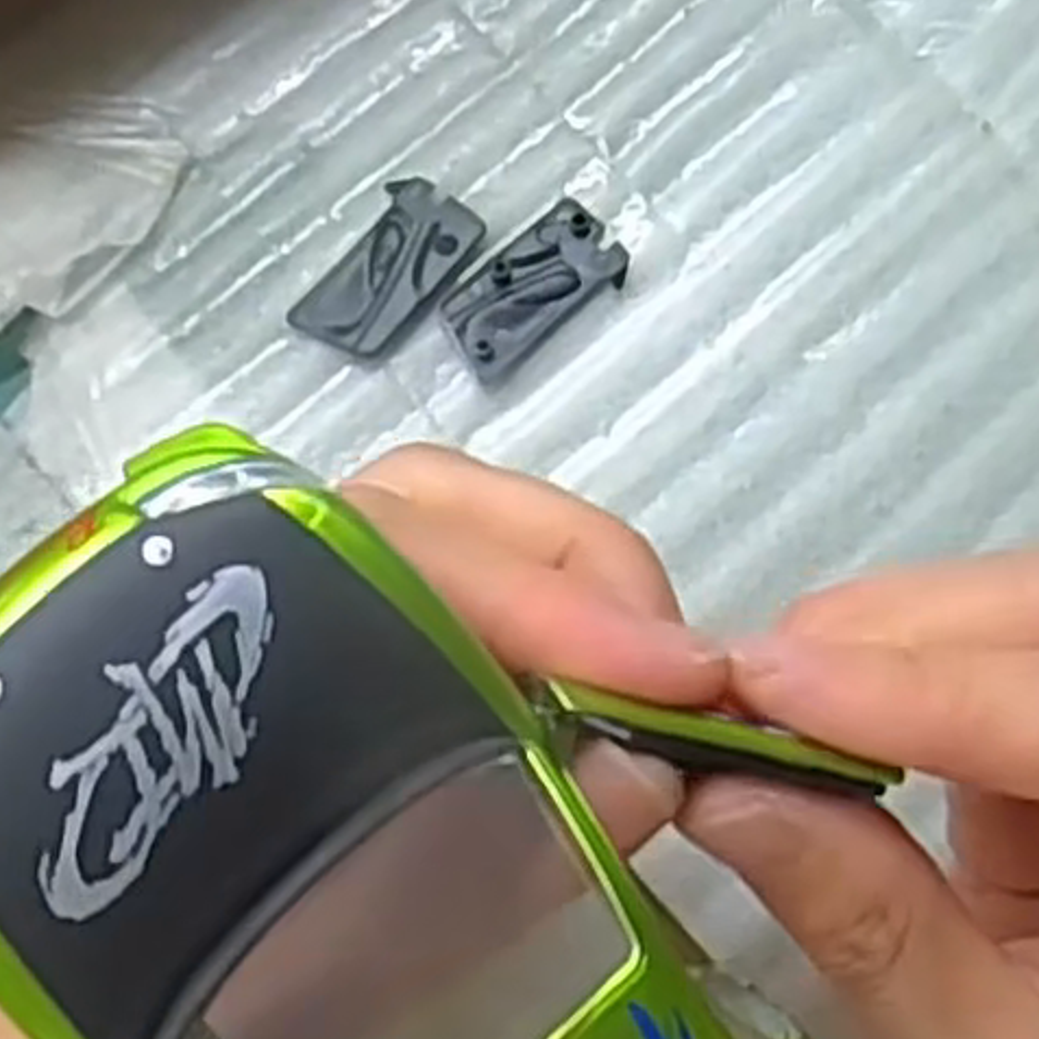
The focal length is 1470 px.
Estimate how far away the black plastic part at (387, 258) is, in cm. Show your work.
Endpoints: (452, 197), (333, 349)
True size ≈ 3.3 cm
Apparent size = √((452 - 333)² + (349 - 197)²) = 193 px
Distance = focal length × true size / apparent size = 1470 × 3.3 / 193 = 25.1 cm
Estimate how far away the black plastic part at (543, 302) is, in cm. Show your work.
Endpoints: (456, 349), (606, 228)
True size ≈ 3.2 cm
Apparent size = √((606 - 456)² + (349 - 228)²) = 193 px
Distance = focal length × true size / apparent size = 1470 × 3.2 / 193 = 24.4 cm
